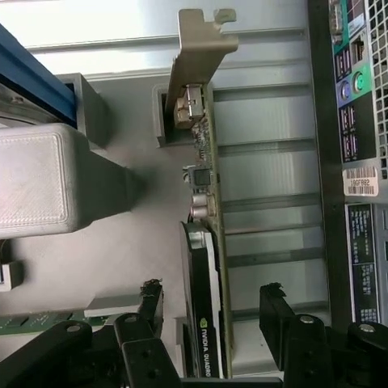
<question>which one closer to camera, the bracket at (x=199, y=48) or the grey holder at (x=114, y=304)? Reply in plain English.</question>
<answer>Out of the bracket at (x=199, y=48) and the grey holder at (x=114, y=304), closest to the camera is the bracket.</answer>
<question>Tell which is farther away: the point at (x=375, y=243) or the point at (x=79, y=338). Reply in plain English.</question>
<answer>Between the point at (x=79, y=338) and the point at (x=375, y=243), the one that lies farther from the camera is the point at (x=375, y=243).</answer>
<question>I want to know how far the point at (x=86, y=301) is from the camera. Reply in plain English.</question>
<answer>Along the camera's viewing axis, the point at (x=86, y=301) is 21.7 cm out.</answer>
